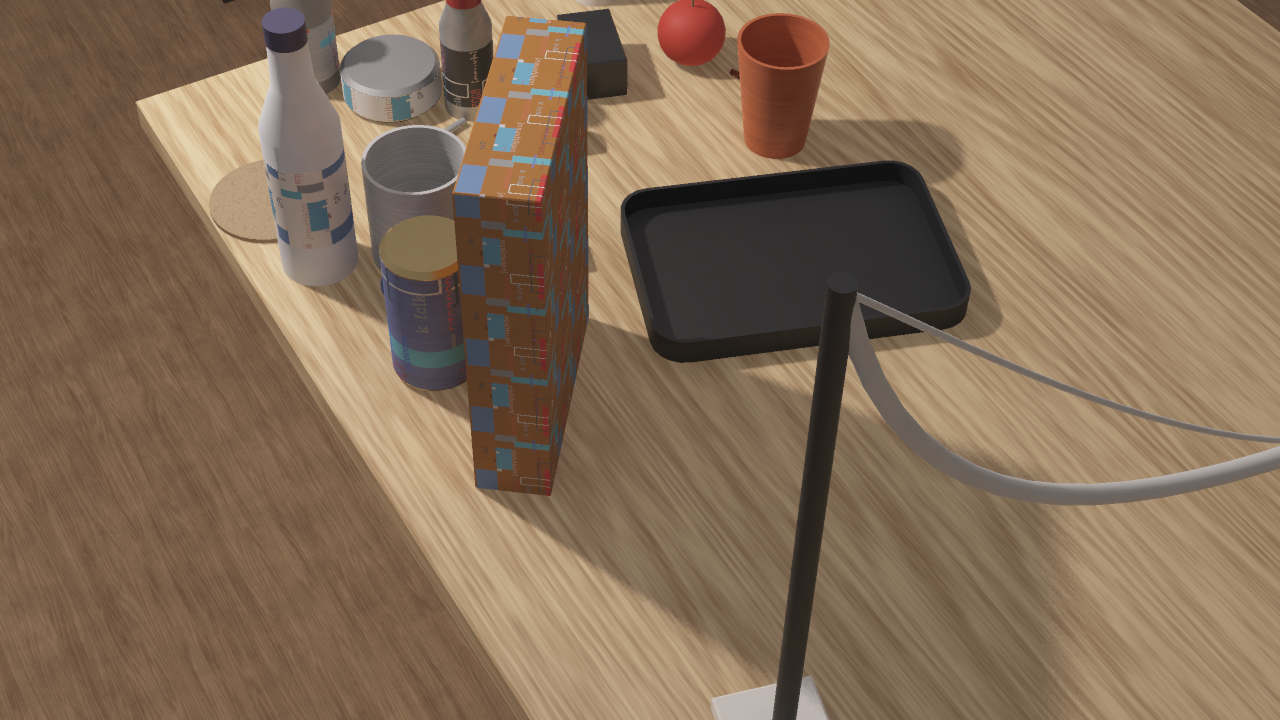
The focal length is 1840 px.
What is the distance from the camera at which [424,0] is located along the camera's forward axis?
10.401 feet

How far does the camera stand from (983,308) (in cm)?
142.7

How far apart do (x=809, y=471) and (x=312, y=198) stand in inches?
22.14

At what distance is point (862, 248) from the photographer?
1.466 metres

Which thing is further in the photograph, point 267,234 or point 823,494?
point 267,234

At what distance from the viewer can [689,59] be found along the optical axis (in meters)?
1.602

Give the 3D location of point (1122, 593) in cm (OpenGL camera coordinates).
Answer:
(32.6, -15.8, -124.3)

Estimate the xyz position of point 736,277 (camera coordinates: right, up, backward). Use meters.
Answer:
(0.076, 0.065, -1.442)

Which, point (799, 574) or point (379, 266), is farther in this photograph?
point (379, 266)

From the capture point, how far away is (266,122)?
133.1cm

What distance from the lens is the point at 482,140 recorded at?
1.127 meters

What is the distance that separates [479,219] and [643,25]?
610 mm

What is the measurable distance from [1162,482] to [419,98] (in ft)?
2.491

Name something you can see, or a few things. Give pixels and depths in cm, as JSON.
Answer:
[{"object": "can", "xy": [391, 78], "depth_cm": 155.4}, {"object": "cup", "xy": [779, 89], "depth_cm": 147.9}]

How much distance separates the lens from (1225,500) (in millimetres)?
1299

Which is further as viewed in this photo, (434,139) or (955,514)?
(434,139)

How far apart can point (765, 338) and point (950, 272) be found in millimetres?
174

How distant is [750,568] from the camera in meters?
1.252
